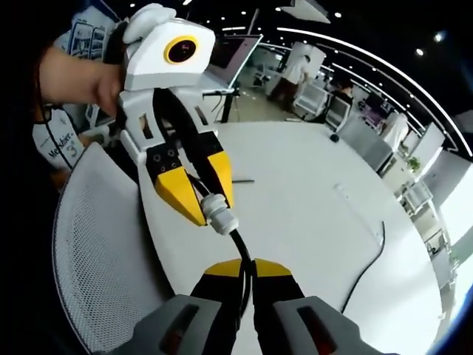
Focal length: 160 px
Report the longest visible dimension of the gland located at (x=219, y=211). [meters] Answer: I make the gland located at (x=219, y=211) about 0.032 meters.
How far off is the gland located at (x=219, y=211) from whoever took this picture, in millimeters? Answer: Estimated at 113 millimeters.
